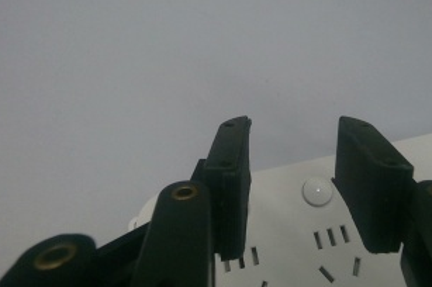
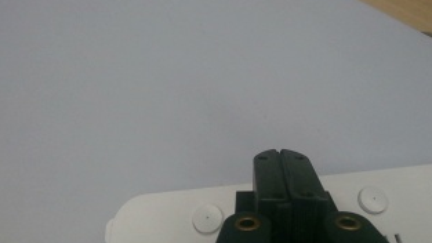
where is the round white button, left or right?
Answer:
right
